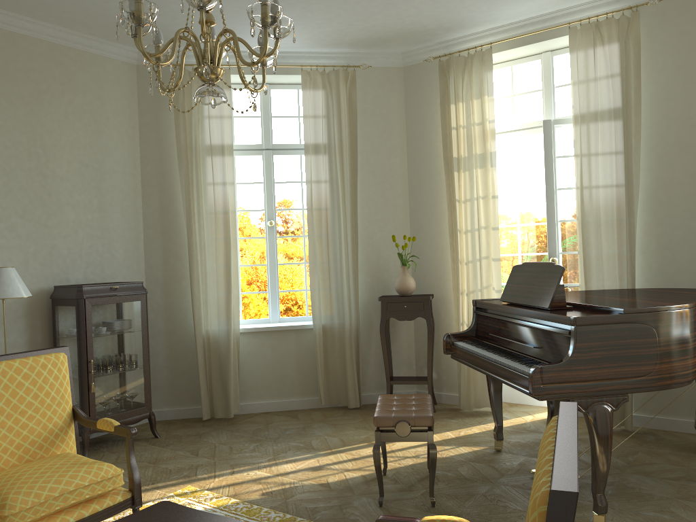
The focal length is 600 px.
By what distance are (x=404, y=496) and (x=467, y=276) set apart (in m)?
2.47

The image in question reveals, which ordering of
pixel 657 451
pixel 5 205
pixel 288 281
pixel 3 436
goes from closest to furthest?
pixel 3 436 < pixel 657 451 < pixel 5 205 < pixel 288 281

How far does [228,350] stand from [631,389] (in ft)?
12.1

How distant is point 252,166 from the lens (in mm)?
6383

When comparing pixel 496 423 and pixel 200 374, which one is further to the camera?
pixel 200 374

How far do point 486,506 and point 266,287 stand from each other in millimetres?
3478

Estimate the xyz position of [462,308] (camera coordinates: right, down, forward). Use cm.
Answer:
(110, 46, 577)

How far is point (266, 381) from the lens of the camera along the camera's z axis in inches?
240

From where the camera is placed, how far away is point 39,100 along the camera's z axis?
5.12m

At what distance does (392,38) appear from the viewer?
5.77 meters

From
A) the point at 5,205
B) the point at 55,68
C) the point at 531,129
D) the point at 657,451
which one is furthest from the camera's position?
the point at 531,129

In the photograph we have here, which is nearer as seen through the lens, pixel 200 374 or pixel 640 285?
pixel 640 285

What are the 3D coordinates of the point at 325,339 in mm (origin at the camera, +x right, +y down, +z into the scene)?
(-224, 795, 6100)

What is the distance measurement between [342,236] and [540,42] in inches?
101

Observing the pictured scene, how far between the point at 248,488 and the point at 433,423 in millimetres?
1371

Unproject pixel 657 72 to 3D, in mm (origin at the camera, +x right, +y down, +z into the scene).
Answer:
(2522, -1537, 4910)

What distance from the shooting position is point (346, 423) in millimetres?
5541

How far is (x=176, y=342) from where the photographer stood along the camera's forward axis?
5.95m

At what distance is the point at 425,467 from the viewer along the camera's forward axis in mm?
4287

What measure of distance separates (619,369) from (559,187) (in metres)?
2.62

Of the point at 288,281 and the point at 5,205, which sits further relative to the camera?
the point at 288,281

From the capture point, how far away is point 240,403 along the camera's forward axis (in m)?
6.05

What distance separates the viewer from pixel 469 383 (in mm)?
5723
